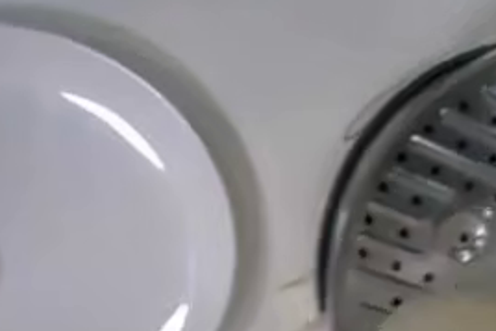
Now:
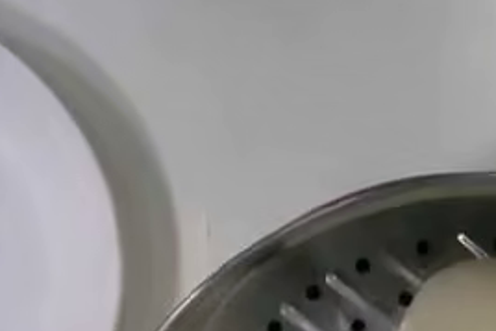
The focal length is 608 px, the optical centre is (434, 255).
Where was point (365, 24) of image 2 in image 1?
out of view
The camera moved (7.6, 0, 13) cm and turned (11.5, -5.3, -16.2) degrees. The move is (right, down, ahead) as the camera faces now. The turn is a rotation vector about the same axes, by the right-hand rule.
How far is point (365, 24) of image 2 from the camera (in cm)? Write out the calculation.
In image 1: out of view, so can't triangulate
Depth by eye ≈ 40.6 cm
